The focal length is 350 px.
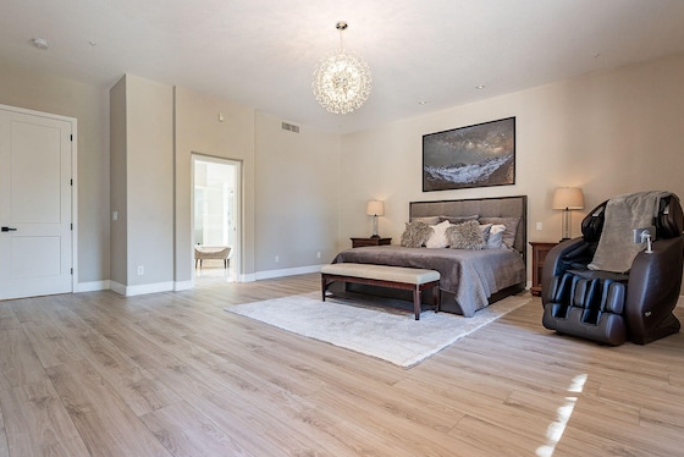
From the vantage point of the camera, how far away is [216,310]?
3.84m

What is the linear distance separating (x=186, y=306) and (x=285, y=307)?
3.98ft

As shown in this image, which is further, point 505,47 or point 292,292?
point 292,292

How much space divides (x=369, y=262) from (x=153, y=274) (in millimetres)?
3094

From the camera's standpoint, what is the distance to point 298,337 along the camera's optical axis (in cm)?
295

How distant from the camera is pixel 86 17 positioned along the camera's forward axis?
3.21m

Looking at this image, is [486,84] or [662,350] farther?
[486,84]

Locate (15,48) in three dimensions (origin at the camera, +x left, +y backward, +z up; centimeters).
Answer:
(372, -377, 205)

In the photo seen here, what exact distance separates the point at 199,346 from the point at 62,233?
11.4ft

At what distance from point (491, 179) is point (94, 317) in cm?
562

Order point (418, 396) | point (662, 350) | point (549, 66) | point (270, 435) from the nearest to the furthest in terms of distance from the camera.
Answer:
point (270, 435) → point (418, 396) → point (662, 350) → point (549, 66)

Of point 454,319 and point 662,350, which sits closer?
point 662,350

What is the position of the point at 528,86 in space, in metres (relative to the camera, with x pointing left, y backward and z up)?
(-2.64, -5.06, 2.03)

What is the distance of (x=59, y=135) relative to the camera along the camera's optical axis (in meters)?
4.61

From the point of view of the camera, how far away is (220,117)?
18.1 feet

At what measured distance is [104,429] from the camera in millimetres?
1549

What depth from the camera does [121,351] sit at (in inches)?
101

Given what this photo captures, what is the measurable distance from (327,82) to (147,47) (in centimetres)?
216

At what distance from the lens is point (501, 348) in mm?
2716

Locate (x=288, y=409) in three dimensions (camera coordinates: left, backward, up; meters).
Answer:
(0.28, -1.77, -0.93)

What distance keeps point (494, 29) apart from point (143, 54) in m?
3.89

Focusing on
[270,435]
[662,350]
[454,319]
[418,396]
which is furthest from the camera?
[454,319]

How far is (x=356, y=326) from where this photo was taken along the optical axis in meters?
3.24
